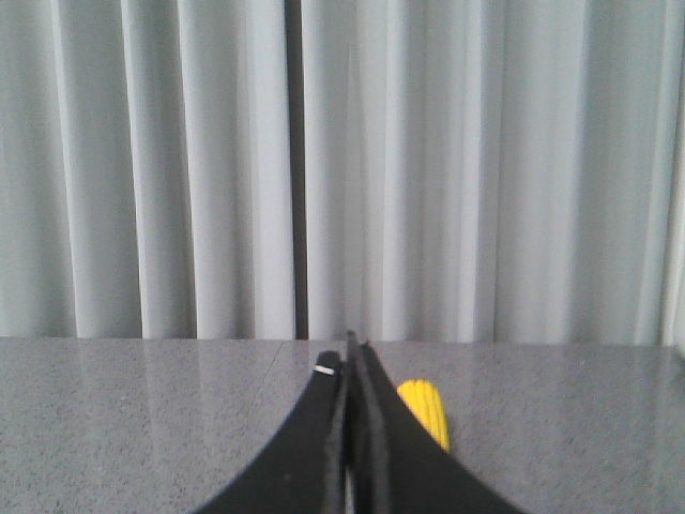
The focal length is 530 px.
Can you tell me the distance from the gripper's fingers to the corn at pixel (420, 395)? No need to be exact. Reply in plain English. It measures 42 centimetres.
